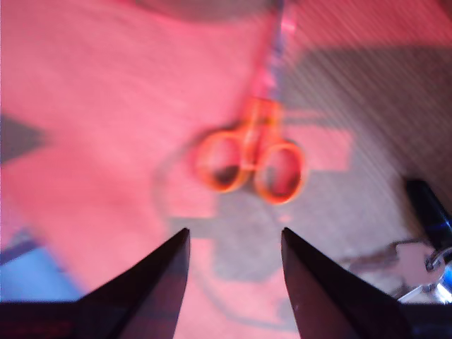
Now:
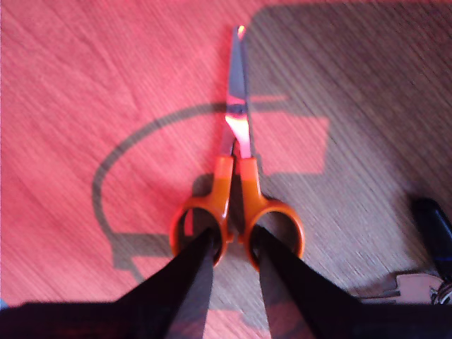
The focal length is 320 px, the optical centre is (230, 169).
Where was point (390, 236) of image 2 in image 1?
[390, 212]
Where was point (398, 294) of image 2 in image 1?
[398, 260]
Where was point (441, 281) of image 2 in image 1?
[433, 248]
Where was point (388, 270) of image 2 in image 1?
[388, 241]
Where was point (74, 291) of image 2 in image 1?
[130, 259]
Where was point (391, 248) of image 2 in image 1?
[391, 221]
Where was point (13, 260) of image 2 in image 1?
[80, 234]
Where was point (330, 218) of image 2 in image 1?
[340, 197]
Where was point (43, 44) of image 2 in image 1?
[119, 60]
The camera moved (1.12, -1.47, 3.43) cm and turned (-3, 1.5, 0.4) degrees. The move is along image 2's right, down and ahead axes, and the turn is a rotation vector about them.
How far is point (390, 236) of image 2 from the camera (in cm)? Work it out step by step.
Match in image 1: (390, 212)
Lens distortion: small
Corrected for the turn = (390, 212) rotated by (3, -1.5, -0.4) degrees = (379, 194)
Disparity in y = 194 - 236 = -42 px
Pixels from centre = 194 - 169 = 25 px
Depth = (focal length * move down - pixels from centre * move ahead) / disparity = (320 * (-1.47) - 25 * 3.43) / (-42) = (-470.4 - 85.75) / (-42) = -556.15 / (-42) = 13.2 cm
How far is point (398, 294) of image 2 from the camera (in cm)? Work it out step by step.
Match in image 1: (398, 260)
Lens distortion: small
Corrected for the turn = (398, 260) rotated by (3, -1.5, -0.4) degrees = (386, 240)
Disparity in y = 240 - 294 = -54 px
Pixels from centre = 240 - 169 = 71 px
Depth = (focal length * move down - pixels from centre * move ahead) / disparity = (320 * (-1.47) - 71 * 3.43) / (-54) = (-470.4 - 243.53) / (-54) = -713.93 / (-54) = 13.2 cm
